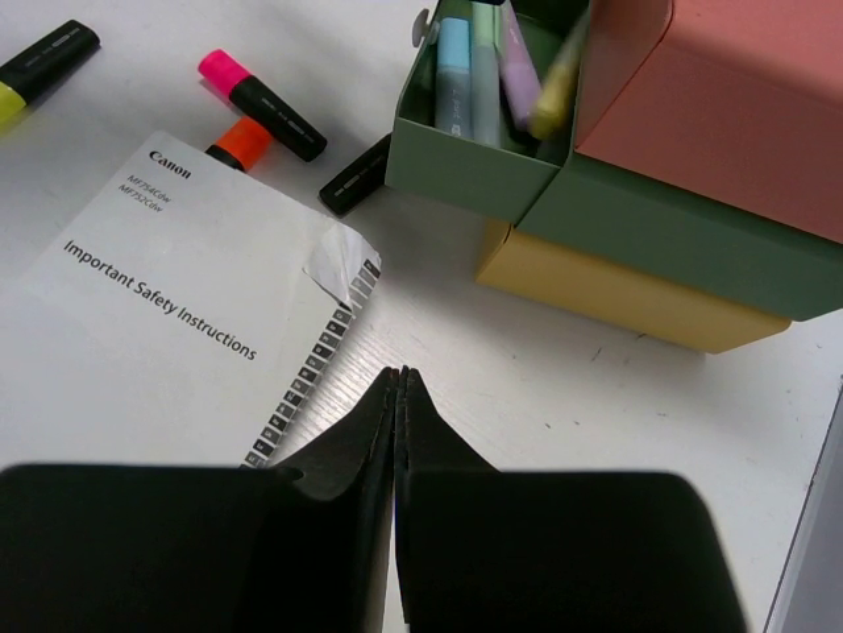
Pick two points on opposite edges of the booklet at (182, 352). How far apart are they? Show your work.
Physical size ≈ 17.9 cm
Endpoints: (35, 262), (290, 419)
Size in the image = √((290 - 35)² + (419 - 262)²) = 299 px
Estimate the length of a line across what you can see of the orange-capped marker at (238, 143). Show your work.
Physical size ≈ 2.7 cm
Endpoints: (226, 132), (256, 161)
Size in the image = √((256 - 226)² + (161 - 132)²) = 42 px
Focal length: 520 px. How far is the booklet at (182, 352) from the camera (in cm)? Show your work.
Depth = focal length × physical size / size in the image = 520 × 17.9 / 299 = 31.1 cm
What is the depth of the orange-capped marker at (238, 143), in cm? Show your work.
Depth = focal length × physical size / size in the image = 520 × 2.7 / 42 = 33.4 cm
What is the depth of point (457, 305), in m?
0.365
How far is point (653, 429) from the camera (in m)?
0.366
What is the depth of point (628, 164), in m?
0.231
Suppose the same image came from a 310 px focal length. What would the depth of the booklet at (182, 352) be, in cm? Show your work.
Depth = focal length × physical size / size in the image = 310 × 17.9 / 299 = 18.6 cm
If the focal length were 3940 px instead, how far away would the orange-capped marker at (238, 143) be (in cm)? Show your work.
Depth = focal length × physical size / size in the image = 3940 × 2.7 / 42 = 253.3 cm
